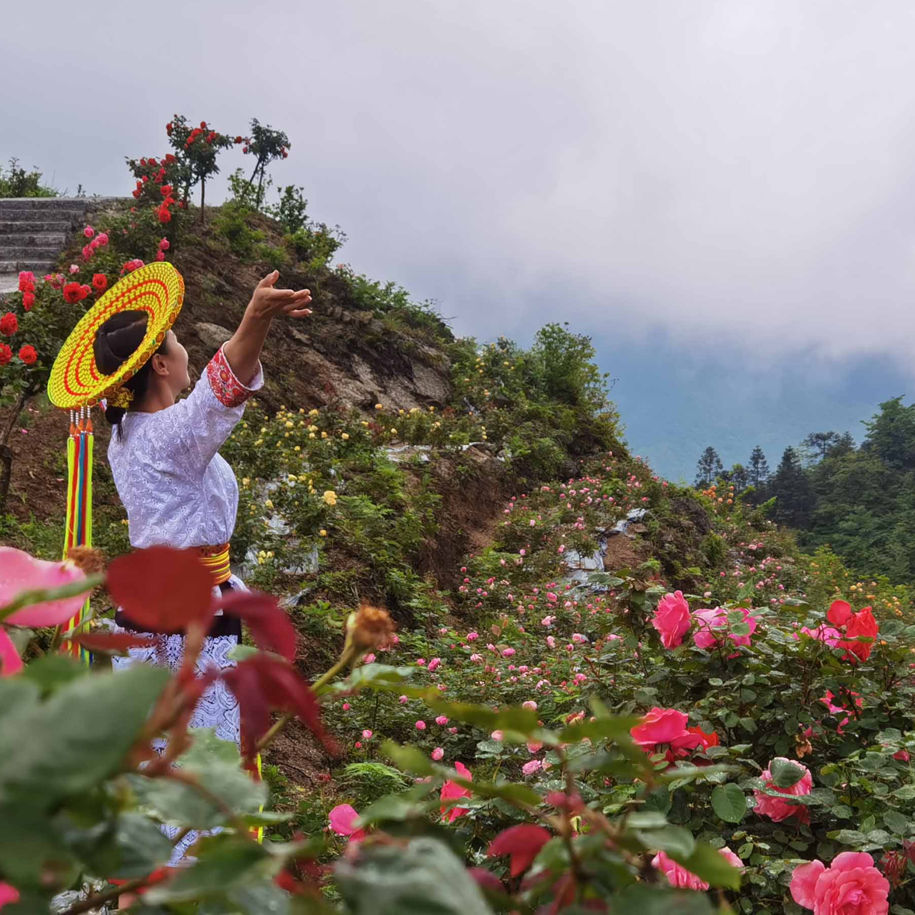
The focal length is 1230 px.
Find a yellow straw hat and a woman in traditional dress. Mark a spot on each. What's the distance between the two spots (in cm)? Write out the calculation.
Yellow straw hat: at (120, 298), depth ≈ 320.1 cm
Woman in traditional dress: at (174, 433), depth ≈ 295.5 cm
Offset across the image ≈ 42.7 cm
Depth offset = 320.1 - 295.5 = 24.6 cm
Straight-line distance = √(offset across the image² + depth offset²) = √(42.7² + 24.6²) = 49.3 cm
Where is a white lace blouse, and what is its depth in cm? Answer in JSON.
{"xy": [182, 463], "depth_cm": 299.6}
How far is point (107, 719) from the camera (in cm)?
75.1
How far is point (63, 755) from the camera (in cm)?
75.1
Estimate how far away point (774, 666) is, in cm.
214.6
